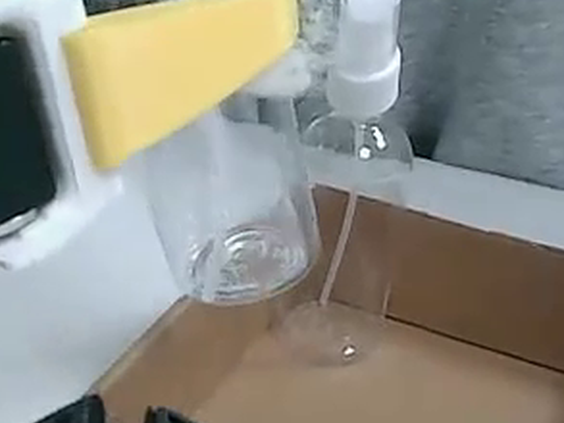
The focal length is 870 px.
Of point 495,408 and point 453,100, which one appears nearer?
point 495,408

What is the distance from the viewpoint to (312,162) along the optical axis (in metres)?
0.300

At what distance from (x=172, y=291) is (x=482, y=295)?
0.126m

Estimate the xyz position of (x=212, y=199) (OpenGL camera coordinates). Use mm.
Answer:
(-17, 3, -209)

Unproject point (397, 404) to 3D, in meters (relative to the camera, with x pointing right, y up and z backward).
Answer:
(0.042, -0.070, -0.319)

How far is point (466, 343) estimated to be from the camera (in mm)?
352

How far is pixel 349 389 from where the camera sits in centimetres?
32.4

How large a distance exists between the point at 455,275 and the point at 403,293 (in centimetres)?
2.2

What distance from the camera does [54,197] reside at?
0.143 metres

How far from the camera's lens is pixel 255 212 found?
0.707ft

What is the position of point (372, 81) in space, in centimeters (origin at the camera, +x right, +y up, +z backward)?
(2.8, 4.0, -28.3)

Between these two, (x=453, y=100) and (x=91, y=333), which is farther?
(x=453, y=100)

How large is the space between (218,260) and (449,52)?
0.948ft

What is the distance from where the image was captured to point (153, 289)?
371 mm

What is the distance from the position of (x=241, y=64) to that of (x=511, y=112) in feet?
1.060

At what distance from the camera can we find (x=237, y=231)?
21.5 centimetres

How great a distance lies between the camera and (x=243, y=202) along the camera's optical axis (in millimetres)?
213

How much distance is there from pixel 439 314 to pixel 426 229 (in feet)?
0.120

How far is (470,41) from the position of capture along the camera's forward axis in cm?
46.4

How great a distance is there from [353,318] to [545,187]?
0.186 metres
